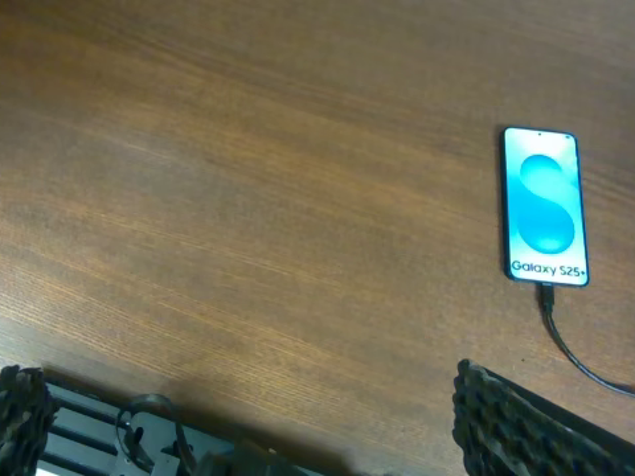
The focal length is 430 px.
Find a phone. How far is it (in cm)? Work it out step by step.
Location: (541, 177)
Edges: (503, 208), (582, 205)
Apparent size = √((582 - 503)² + (208 - 205)²) = 79 px
Physical size ≈ 7.8 cm
Depth = focal length · physical size / apparent size = 430 · 7.8 / 79 = 42.5 cm
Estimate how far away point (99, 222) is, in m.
0.40
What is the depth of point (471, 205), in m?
0.42
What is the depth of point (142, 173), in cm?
41.0
